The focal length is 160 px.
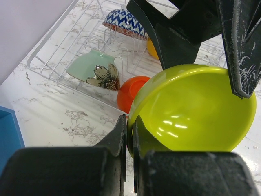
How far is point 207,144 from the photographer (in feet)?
0.54

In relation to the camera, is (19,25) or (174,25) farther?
(19,25)

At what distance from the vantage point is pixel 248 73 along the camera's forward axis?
0.10 meters

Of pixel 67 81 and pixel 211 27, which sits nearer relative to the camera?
pixel 211 27

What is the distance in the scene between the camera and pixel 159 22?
0.17 metres

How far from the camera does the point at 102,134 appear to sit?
388 millimetres

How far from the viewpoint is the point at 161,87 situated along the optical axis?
0.353 feet

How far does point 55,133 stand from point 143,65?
289 millimetres

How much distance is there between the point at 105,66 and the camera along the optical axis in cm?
31.4

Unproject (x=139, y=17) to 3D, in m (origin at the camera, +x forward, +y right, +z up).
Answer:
(0.178, 0.007, 0.091)

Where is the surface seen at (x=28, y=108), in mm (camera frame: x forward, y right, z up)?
(424, -280, -27)

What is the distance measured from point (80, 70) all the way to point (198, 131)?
0.24 meters

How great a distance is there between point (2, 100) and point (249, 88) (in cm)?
55.2

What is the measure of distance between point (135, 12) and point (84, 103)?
0.29 m

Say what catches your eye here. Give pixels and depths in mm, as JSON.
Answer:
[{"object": "blue-and-white bowl", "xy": [123, 22], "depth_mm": 345}, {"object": "rack", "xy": [49, 57], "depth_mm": 474}, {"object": "pale green patterned bowl", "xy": [92, 67], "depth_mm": 305}]

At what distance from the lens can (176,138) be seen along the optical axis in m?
0.17

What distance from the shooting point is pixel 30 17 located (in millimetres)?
450

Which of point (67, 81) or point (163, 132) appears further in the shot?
point (67, 81)
